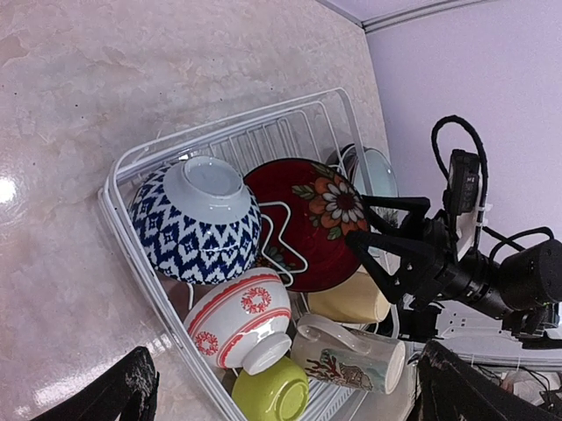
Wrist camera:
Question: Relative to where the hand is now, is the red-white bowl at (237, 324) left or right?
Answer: left

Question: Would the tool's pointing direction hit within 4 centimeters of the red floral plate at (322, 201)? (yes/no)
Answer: No

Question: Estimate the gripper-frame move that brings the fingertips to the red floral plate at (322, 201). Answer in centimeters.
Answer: right 4.1; down 4.2; forward 22.4

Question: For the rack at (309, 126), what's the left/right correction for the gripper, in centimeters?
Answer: right 4.6

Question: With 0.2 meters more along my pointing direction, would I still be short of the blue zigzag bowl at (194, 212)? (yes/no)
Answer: No

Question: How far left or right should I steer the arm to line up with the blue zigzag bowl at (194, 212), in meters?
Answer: left 0.059

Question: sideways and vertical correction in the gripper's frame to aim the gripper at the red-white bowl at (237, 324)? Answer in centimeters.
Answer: left 3.5; down 9.4

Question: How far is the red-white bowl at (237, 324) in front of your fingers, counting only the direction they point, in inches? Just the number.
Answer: 4.2

